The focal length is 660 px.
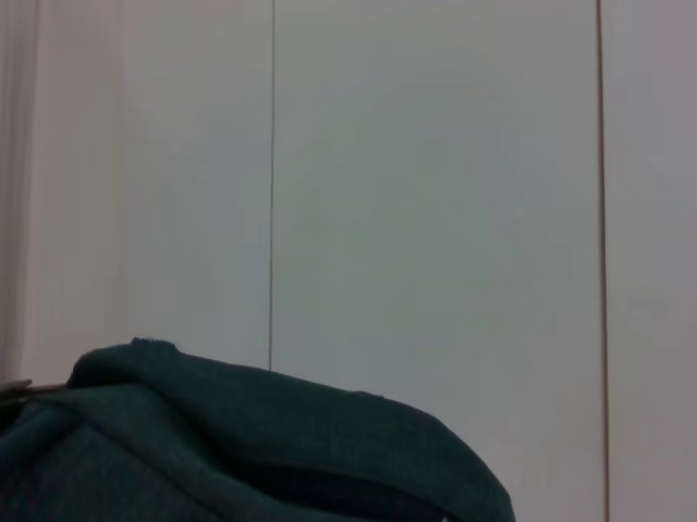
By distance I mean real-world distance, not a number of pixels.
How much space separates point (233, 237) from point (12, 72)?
1.997ft

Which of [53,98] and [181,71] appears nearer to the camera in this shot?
[181,71]

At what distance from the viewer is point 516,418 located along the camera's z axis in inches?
20.15

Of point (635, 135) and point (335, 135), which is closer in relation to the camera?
point (635, 135)

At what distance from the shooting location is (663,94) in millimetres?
440

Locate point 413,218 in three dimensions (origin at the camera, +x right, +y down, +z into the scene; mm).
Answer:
(50, -40, 579)

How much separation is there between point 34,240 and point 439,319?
791mm

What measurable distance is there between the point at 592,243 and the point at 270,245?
1.159 feet

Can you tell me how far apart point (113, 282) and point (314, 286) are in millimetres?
384

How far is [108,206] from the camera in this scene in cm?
92.6

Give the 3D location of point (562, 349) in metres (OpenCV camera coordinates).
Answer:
(0.152, 0.064, 0.487)

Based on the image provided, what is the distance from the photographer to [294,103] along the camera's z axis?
2.235 ft

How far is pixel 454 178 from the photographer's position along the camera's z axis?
54.9 cm

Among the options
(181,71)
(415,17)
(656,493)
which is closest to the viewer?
(656,493)

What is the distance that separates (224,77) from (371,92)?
0.226 m

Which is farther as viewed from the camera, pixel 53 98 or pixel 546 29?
pixel 53 98

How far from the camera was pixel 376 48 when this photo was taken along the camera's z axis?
0.607 m

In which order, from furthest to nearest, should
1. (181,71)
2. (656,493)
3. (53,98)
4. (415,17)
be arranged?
(53,98)
(181,71)
(415,17)
(656,493)

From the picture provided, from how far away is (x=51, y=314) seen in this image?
1033mm

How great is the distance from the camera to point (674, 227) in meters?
0.435

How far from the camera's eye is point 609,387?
18.26 inches

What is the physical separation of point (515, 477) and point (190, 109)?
1.835 feet

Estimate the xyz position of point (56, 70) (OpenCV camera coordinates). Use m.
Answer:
(-0.466, -0.301, 1.036)
